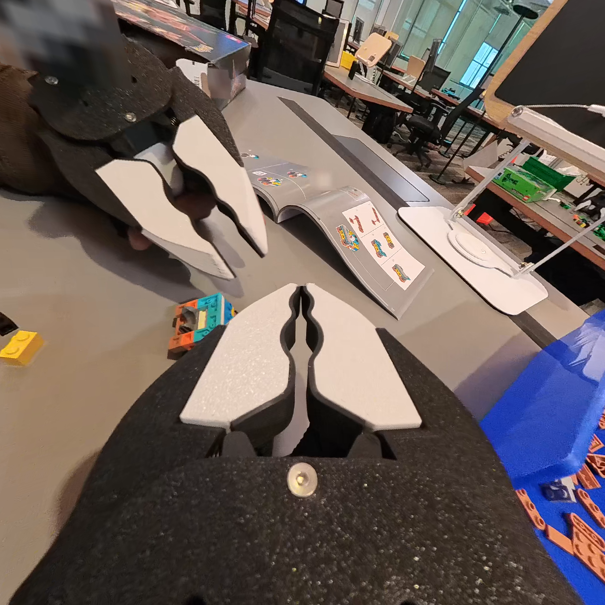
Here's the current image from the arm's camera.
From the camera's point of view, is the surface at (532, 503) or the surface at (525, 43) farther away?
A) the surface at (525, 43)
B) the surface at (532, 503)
A
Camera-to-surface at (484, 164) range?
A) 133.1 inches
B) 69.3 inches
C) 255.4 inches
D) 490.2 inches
A
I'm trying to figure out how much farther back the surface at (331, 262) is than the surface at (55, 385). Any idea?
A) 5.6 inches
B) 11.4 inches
A
